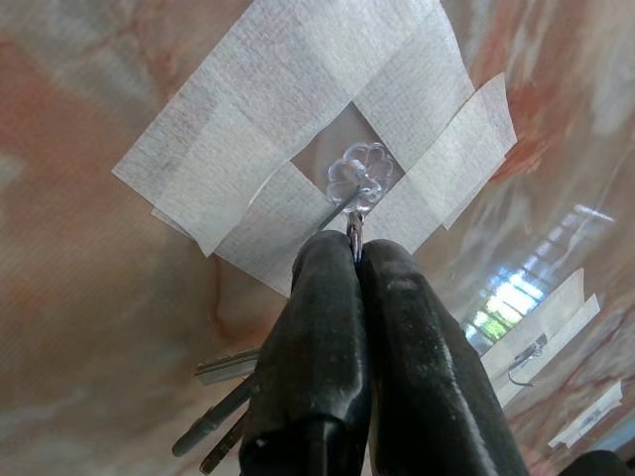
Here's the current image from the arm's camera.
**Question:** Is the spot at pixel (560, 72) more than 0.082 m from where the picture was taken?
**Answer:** Yes

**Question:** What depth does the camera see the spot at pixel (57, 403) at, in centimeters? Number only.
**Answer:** 11.6

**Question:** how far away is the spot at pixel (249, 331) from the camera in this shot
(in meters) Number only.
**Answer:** 0.135

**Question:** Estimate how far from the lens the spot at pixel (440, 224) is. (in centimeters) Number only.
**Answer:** 15.0

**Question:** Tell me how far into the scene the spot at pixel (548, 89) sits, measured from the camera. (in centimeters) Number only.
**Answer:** 13.9

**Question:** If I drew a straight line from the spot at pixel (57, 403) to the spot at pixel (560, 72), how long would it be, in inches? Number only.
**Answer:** 7.5

